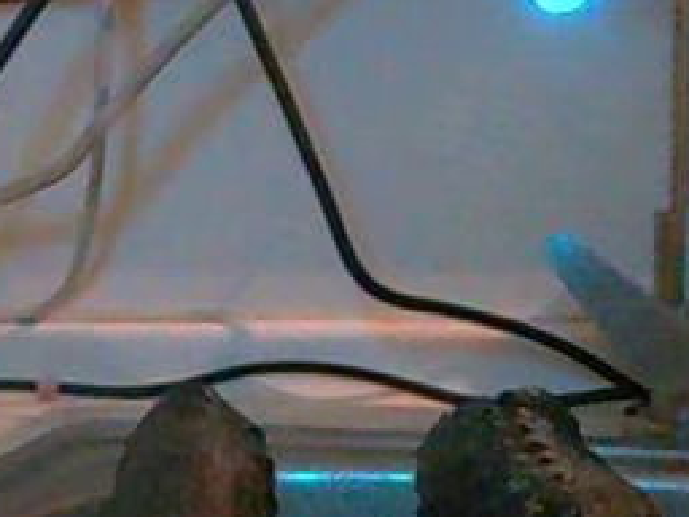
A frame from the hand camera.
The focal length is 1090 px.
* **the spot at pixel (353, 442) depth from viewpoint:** 427 millimetres.
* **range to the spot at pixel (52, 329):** 539 millimetres.
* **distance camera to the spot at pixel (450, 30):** 478 millimetres.
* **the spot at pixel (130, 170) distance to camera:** 523 millimetres.
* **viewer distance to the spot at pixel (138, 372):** 522 millimetres.
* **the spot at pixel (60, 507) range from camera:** 389 millimetres.
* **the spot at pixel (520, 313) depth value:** 481 millimetres.
